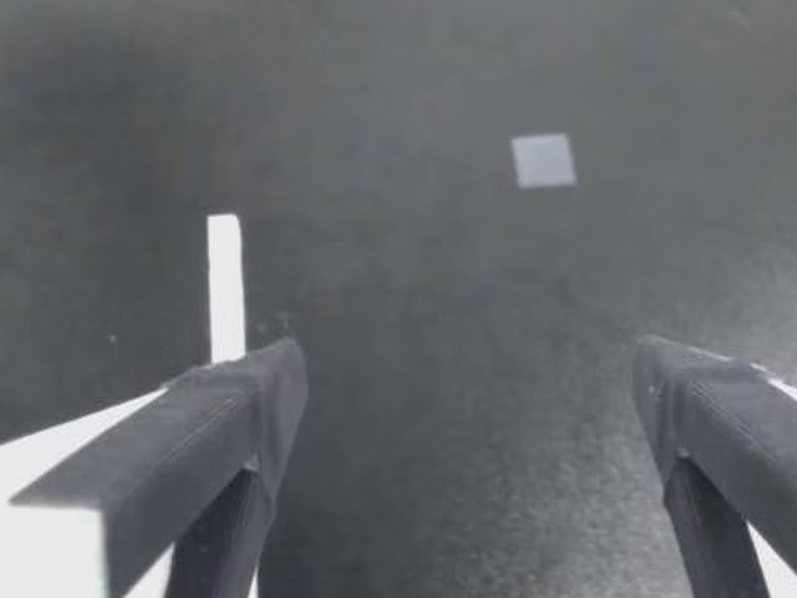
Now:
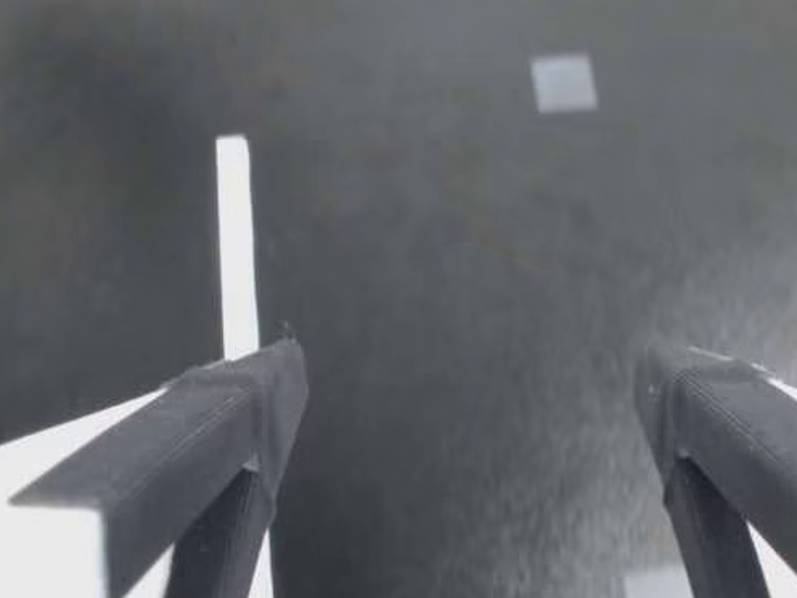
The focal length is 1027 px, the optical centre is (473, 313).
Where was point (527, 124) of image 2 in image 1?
[509, 199]
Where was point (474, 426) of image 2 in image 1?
[456, 498]
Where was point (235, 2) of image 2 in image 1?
[226, 80]
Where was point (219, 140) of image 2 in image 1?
[210, 213]
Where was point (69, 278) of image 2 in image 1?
[62, 351]
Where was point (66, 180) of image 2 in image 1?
[60, 254]
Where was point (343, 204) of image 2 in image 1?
[329, 279]
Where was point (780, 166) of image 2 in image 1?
[752, 242]
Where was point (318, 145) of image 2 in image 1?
[306, 220]
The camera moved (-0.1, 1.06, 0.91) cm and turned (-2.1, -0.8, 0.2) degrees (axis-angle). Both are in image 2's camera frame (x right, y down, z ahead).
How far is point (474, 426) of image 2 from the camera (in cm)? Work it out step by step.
Same point in image 1: (456, 498)
Lens distortion: small
Corrected for the turn = (456, 498) rotated by (2.1, 0.8, -0.2) degrees = (471, 459)
Disparity in y = 459 - 426 = 33 px
Pixels from centre = 459 - 313 = 146 px
Depth = (focal length · move down - pixels from centre · move ahead) / disparity = (1027 · 1.06 - 146 · 0.91) / 33 = (1088.62 - 132.86) / 33 = 955.76 / 33 = 29.0 cm
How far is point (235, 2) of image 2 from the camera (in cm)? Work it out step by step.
Same point in image 1: (226, 80)
Lens distortion: small
Corrected for the turn = (226, 80) rotated by (2.1, 0.8, -0.2) degrees = (238, 42)
Disparity in y = 42 - 2 = 40 px
Pixels from centre = 42 - 313 = -271 px
Depth = (focal length · move down - pixels from centre · move ahead) / disparity = (1027 · 1.06 - (-271) · 0.91) / 40 = (1088.62 - (-246.61)) / 40 = 1335.23 / 40 = 33.4 cm
